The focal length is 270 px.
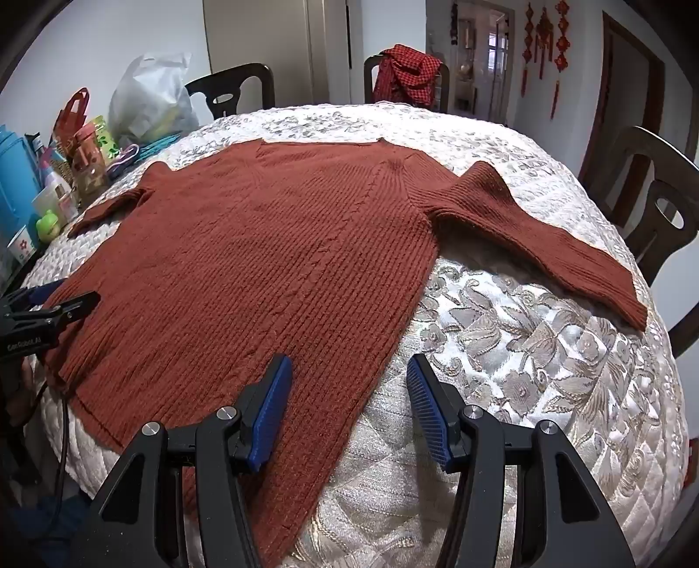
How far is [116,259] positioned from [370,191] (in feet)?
0.820

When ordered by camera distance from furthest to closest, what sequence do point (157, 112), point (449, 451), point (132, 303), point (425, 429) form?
point (157, 112) > point (132, 303) > point (425, 429) > point (449, 451)

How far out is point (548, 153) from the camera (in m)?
1.737

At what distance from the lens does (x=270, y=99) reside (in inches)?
28.24

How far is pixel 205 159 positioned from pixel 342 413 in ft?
1.330

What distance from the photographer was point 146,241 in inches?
7.90

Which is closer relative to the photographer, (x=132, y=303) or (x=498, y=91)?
(x=132, y=303)

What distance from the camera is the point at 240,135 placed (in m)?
0.445

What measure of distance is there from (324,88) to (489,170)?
1.110m

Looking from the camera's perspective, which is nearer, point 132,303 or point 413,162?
point 132,303

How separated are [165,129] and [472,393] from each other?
40.68 inches

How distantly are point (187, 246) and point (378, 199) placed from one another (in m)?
0.161

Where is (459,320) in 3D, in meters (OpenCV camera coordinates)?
(0.064, 0.016, 0.143)

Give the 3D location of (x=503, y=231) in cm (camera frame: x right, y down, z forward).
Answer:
(11.1, -4.4, 16.4)

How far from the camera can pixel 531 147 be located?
15.75 inches

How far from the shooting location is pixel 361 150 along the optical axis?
0.978 feet

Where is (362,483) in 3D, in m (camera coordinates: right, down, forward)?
(0.006, 0.078, 0.091)

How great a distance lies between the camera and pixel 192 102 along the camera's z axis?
698mm

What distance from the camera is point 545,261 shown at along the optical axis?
15.7cm

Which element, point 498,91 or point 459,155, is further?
point 498,91

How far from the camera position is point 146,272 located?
0.559 ft

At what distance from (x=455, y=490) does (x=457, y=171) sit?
0.310 metres

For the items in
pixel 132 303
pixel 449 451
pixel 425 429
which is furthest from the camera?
pixel 132 303
